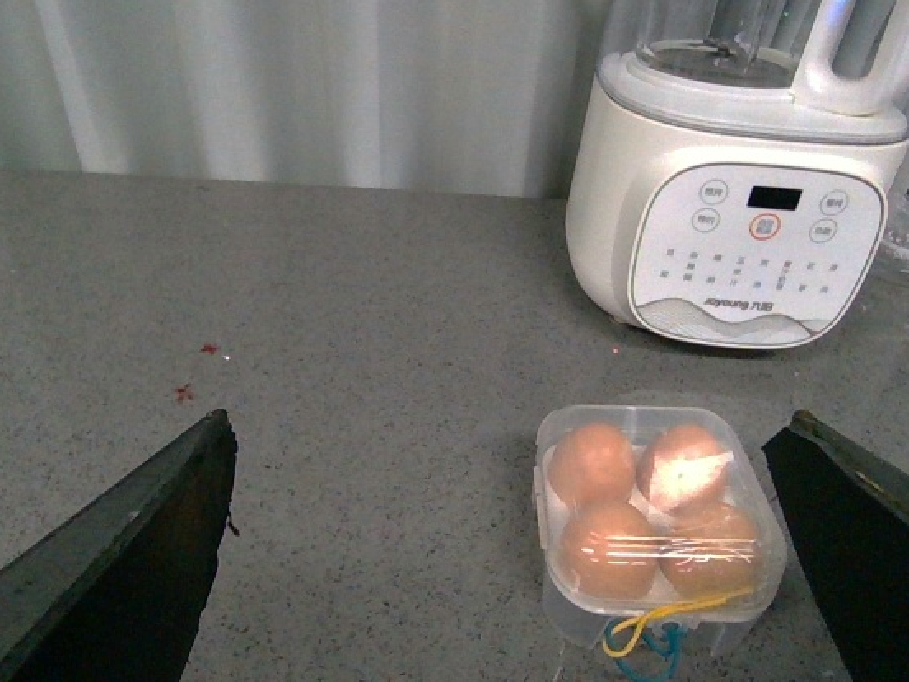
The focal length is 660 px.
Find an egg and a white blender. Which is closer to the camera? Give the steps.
Egg: pixel (593, 460), depth: about 32.1 cm
White blender: pixel (738, 162), depth: about 39.3 cm
Depths: 32.1 < 39.3
Closer to the camera: egg
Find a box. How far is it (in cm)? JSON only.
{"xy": [692, 541], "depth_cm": 27.9}
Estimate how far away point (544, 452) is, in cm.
34.1
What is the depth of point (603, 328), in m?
0.506
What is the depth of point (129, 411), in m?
0.406
